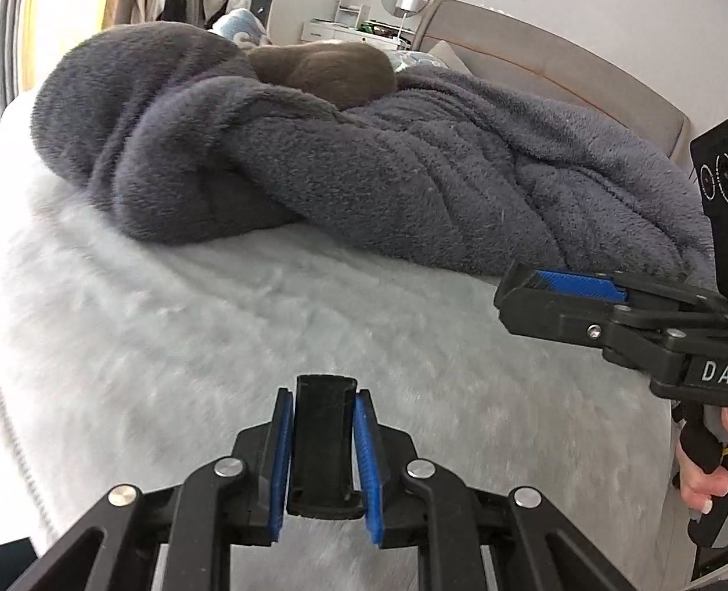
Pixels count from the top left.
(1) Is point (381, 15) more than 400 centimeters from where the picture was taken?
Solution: No.
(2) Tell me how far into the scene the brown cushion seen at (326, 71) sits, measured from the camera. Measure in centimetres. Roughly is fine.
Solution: 35 centimeters.
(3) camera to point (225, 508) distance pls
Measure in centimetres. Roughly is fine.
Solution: 6 centimeters.
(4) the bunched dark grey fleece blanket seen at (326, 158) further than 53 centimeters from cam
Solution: No.
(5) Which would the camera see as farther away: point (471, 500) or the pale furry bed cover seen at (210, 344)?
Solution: The pale furry bed cover seen at (210, 344).
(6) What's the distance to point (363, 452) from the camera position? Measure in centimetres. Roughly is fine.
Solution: 9 centimeters.
